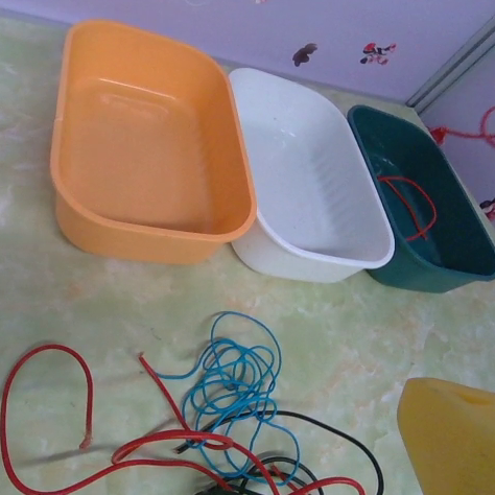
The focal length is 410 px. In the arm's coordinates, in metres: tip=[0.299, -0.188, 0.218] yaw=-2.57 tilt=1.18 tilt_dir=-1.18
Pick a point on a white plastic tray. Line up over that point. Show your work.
White plastic tray: pixel (321, 229)
Going straight down, the gripper lands at: (59, 474)
Error right in the picture ≈ 0.237 m
Error up in the picture ≈ 0.257 m
Picture right, in the arm's axes = (cos(yaw), sin(yaw)) = (cos(-2.57), sin(-2.57)) = (-0.841, -0.541)
Picture up, in the arm's axes = (-sin(yaw), cos(yaw)) = (0.541, -0.841)
Move = error right × picture right + error up × picture up = 0.237 × (-0.841, -0.541) + 0.257 × (0.541, -0.841) = (-0.060, -0.344) m
Target = tip + move = (0.299, -0.188) + (-0.060, -0.344) = (0.239, -0.532) m
Distance to move = √((-0.060)² + (-0.344)²) = 0.349 m
Lined up to begin with (within 0.02 m)? 0.349 ≥ 0.02, so no
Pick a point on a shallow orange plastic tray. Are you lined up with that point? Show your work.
Shallow orange plastic tray: pixel (151, 175)
Going straight down, the gripper lands at: (59, 474)
Error right in the picture ≈ 0.035 m
Error up in the picture ≈ 0.256 m
Picture right, in the arm's axes = (cos(yaw), sin(yaw)) = (cos(-2.57), sin(-2.57)) = (-0.841, -0.541)
Picture up, in the arm's axes = (-sin(yaw), cos(yaw)) = (0.541, -0.841)
Move = error right × picture right + error up × picture up = 0.035 × (-0.841, -0.541) + 0.256 × (0.541, -0.841) = (0.109, -0.234) m
Target = tip + move = (0.299, -0.188) + (0.109, -0.234) = (0.408, -0.422) m
Distance to move = √(0.109² + (-0.234)²) = 0.258 m
Lined up (within 0.02 m)? 0.258 ≥ 0.02, so no
